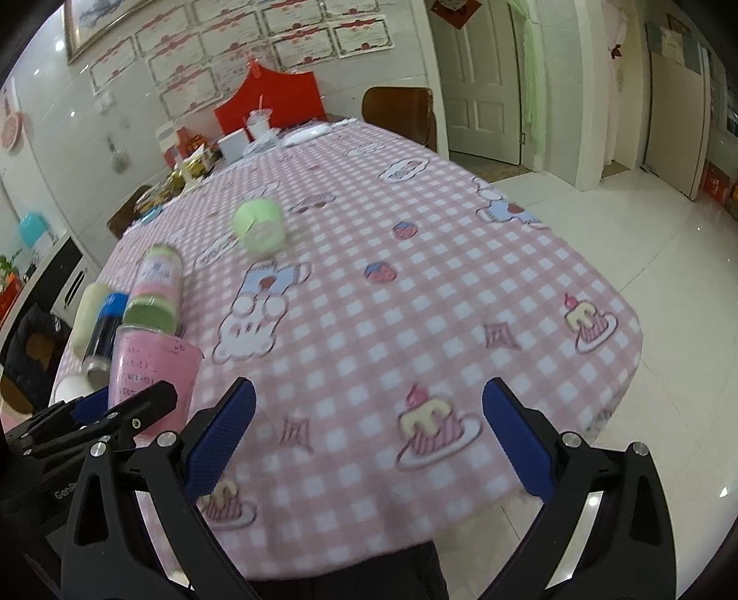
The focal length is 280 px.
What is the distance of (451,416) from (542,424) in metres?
0.09

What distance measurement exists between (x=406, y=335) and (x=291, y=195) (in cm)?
33.4

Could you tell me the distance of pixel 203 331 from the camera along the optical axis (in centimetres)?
25.7

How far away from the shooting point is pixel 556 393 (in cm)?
14.7

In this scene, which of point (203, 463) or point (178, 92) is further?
point (178, 92)

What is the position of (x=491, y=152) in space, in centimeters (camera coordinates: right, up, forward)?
(101.7, 121.1, 195.5)

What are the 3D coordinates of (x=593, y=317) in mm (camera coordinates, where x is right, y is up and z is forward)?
(178, -13, 172)

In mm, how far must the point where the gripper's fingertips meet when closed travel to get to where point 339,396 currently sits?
65

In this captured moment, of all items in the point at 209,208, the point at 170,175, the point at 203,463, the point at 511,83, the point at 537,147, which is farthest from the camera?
the point at 537,147

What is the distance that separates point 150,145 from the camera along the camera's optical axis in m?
0.87

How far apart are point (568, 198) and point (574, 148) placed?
1.296ft

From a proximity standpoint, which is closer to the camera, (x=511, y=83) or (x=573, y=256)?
(x=573, y=256)

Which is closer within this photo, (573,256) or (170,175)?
(573,256)

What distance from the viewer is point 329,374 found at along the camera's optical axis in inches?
7.77

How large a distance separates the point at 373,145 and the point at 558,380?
526mm

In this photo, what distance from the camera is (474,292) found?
0.714 ft

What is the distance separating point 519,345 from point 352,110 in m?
1.36

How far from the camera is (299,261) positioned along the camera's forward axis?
29.6 centimetres

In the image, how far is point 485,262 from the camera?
0.24m

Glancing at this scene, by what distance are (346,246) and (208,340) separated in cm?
17.2

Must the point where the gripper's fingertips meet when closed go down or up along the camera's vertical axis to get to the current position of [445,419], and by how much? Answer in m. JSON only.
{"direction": "down", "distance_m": 0.036}

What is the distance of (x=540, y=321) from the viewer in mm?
185

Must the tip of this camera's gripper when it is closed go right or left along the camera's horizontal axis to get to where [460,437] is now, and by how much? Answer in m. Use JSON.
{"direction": "right", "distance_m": 0.053}

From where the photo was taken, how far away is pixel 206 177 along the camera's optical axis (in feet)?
2.40

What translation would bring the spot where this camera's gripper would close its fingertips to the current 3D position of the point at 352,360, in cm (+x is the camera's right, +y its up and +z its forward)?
(-1.2, -0.6, 7.2)

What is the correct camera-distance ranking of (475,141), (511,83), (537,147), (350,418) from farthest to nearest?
1. (475,141)
2. (537,147)
3. (511,83)
4. (350,418)

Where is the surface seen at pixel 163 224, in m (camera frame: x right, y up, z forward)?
(-0.501, 0.186, 0.550)
